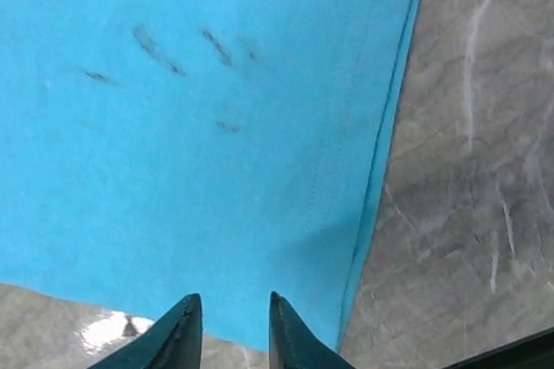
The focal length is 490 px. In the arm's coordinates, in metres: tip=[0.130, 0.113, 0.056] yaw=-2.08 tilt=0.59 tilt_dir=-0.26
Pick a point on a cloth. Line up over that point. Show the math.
Cloth: at (129, 131)
Spot straight below the gripper: (259, 258)
Offset right in the image ≈ -0.051 m
Offset up in the image ≈ 0.048 m
Image right, in the arm's axes = (cos(yaw), sin(yaw)) = (cos(-2.08), sin(-2.08)) = (-0.487, -0.873)
Image up, in the arm's axes = (-sin(yaw), cos(yaw)) = (0.873, -0.487)
Move = offset right × image right + offset up × image up = -0.051 × (-0.487, -0.873) + 0.048 × (0.873, -0.487) = (0.067, 0.021) m
Target = tip + move = (0.130, 0.113) + (0.067, 0.021) = (0.197, 0.134) m
Distance to move = √(0.067² + 0.021²) = 0.070 m
Lined up to begin with (within 0.02 m)? 0.070 ≥ 0.02, so no
